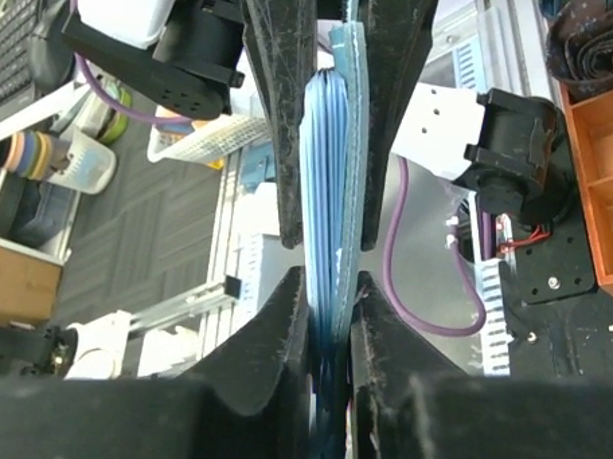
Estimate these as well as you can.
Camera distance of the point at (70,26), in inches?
16 in

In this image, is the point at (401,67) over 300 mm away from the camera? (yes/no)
No

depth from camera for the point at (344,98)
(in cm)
11 cm

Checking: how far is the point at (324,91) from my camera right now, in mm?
109 mm

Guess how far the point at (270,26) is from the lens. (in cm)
13 cm

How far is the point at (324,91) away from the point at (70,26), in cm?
35 cm

